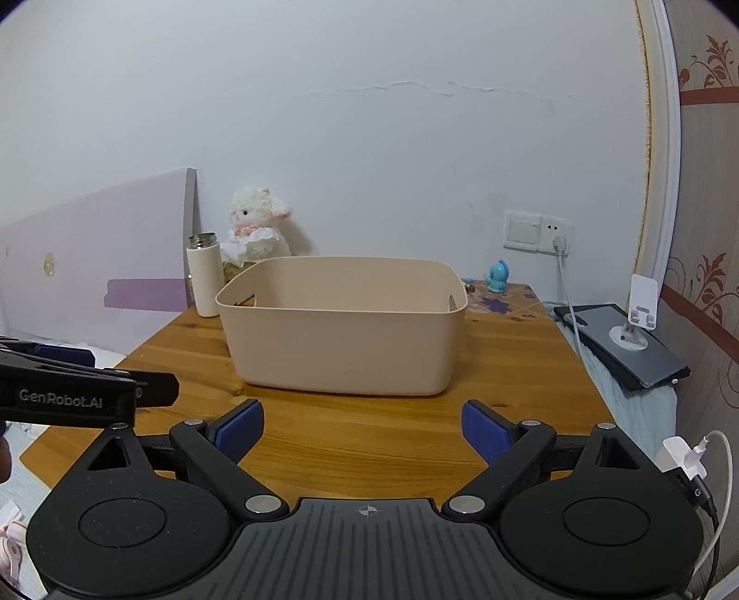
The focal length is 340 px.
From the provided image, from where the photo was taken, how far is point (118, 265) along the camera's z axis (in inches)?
32.18

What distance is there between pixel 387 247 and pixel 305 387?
0.487 metres

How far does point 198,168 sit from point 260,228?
0.299m

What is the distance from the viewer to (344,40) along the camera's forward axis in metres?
0.586

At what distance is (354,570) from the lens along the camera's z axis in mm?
41

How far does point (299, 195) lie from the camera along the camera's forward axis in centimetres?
77.3

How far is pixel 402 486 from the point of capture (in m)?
0.289

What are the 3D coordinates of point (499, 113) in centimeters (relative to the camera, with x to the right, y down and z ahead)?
(28.7, -46.2, 62.0)

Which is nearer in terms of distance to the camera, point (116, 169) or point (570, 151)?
point (570, 151)

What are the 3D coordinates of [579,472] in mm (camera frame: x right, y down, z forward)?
(47, 33, 61)

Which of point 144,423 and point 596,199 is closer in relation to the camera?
point 144,423

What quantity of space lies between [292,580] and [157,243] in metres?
0.964

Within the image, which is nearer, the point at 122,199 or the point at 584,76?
the point at 584,76

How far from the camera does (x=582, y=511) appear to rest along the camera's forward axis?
4.8cm

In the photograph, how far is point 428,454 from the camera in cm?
32.5

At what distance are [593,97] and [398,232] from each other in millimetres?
604

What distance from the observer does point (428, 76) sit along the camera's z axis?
607 millimetres
